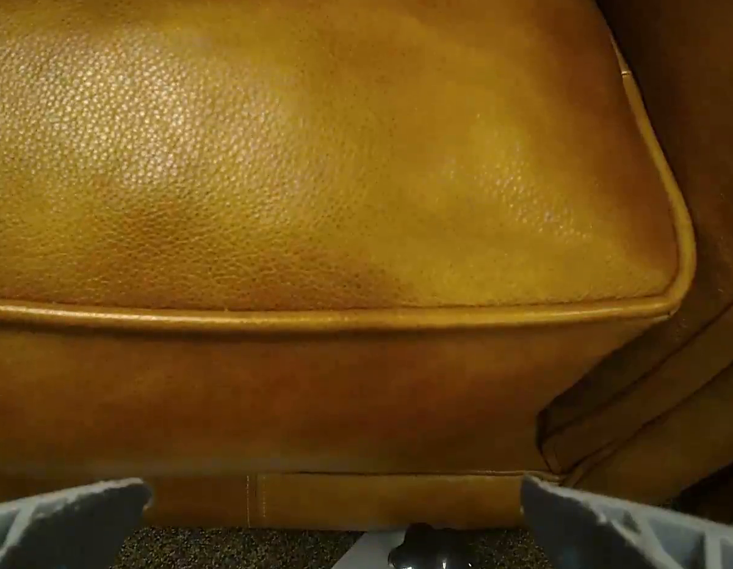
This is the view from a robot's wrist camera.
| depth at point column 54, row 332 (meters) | 0.141 |
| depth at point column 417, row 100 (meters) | 0.158 |
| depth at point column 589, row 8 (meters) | 0.206 |
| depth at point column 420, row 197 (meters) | 0.152 |
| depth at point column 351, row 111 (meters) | 0.153 |
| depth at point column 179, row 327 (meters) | 0.143 |
